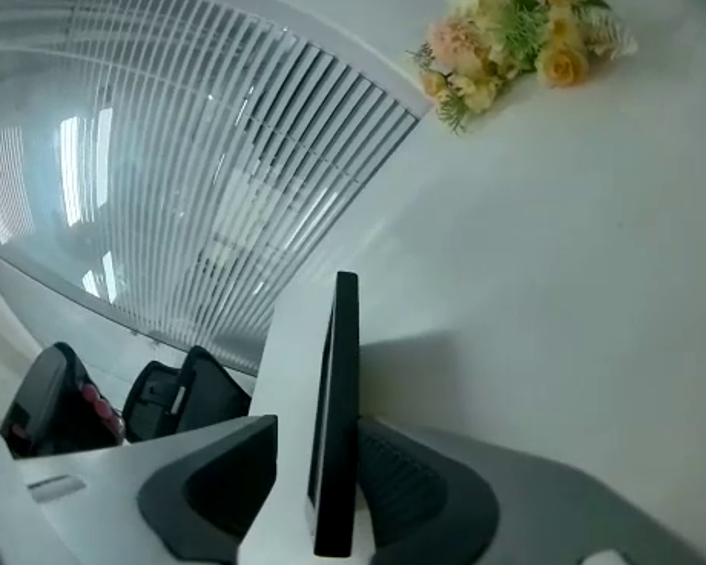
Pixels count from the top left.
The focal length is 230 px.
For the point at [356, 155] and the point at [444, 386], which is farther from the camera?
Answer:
The point at [356, 155], it's more distant.
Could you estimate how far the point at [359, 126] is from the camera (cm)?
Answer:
Roughly 35.5 cm from the viewpoint.
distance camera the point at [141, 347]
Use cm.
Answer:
The camera is 80.6 cm from the point at [141, 347].
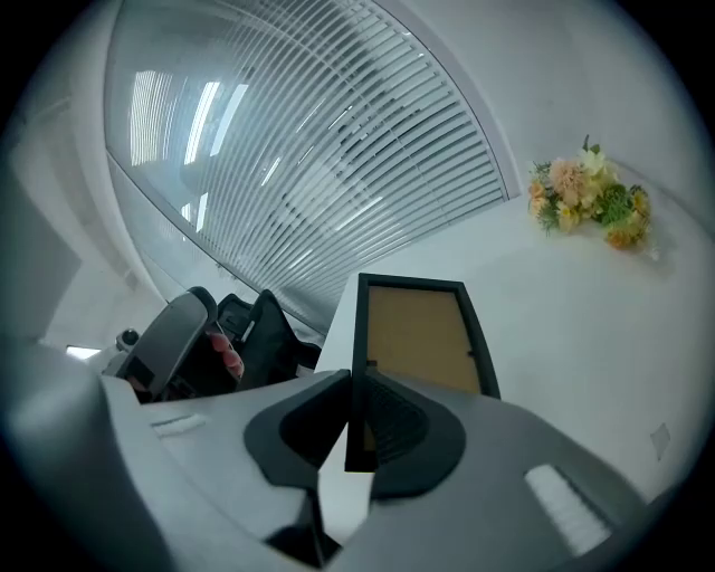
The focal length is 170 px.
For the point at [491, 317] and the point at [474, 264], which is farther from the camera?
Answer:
The point at [474, 264], it's more distant.
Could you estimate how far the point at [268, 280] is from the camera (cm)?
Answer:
Roughly 80.8 cm from the viewpoint.
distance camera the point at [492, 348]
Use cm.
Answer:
The camera is 16.8 cm from the point at [492, 348].
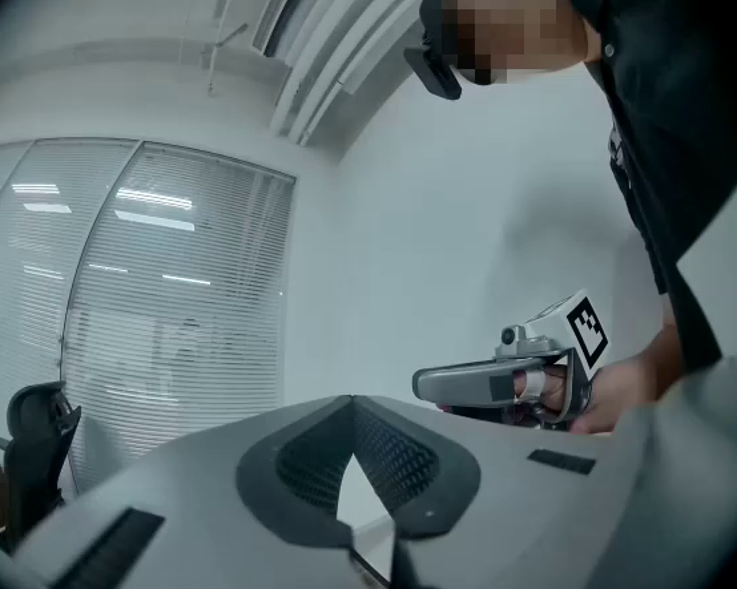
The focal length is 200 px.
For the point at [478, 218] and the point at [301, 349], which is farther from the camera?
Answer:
The point at [301, 349], it's more distant.
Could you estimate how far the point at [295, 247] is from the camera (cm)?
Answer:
Roughly 113.2 cm from the viewpoint.
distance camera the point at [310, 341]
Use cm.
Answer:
The camera is 103.5 cm from the point at [310, 341].
